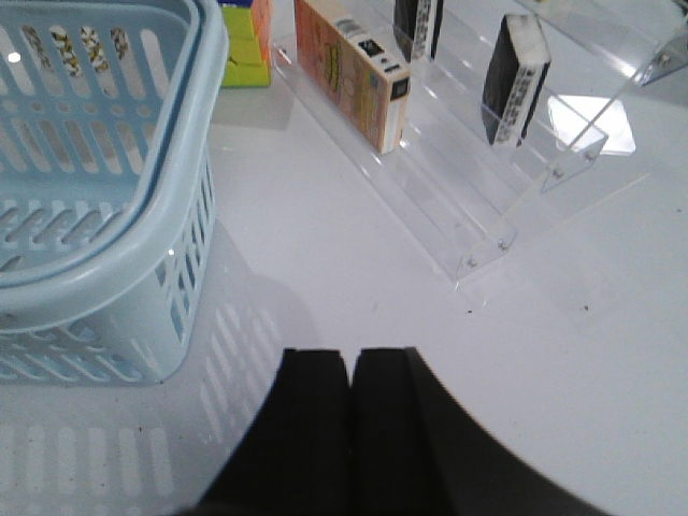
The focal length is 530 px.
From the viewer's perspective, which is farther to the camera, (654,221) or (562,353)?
(654,221)

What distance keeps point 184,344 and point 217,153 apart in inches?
7.88

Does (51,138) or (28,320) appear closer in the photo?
(28,320)

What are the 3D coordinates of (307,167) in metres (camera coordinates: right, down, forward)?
(-0.029, -0.070, 0.475)

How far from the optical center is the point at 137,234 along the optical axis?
0.669ft

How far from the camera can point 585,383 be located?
1.198 feet

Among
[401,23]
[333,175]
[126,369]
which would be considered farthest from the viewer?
[333,175]

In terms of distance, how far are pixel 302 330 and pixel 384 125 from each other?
0.615ft

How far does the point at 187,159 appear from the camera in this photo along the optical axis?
23.2cm

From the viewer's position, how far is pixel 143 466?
0.332 m

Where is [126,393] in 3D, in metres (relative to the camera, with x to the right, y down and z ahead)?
(-0.143, 0.099, 0.357)

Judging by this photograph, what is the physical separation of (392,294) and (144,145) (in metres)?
0.220

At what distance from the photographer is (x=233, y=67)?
51.2cm

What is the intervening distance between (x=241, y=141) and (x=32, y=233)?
0.188 meters

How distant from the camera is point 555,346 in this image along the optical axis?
0.380m

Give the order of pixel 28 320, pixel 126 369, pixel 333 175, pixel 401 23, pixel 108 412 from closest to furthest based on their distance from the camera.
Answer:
pixel 28 320 → pixel 126 369 → pixel 108 412 → pixel 401 23 → pixel 333 175

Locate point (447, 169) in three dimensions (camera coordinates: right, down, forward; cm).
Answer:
(9.6, -6.9, 47.6)

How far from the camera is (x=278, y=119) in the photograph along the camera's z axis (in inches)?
20.06

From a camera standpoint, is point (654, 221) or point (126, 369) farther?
point (654, 221)

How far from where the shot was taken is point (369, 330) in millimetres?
385

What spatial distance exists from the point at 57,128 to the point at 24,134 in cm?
3.1

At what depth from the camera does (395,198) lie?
17.95 inches

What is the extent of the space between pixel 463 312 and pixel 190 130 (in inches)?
9.63
